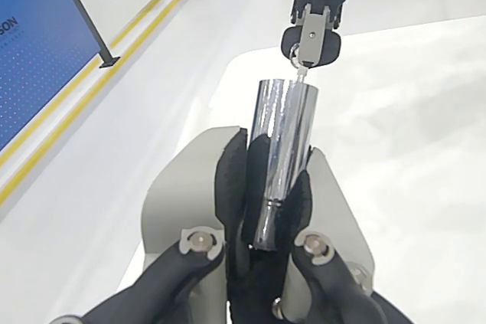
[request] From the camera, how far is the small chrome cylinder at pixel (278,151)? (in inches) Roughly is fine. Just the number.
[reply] 4
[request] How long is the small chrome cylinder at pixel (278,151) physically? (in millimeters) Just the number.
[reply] 52
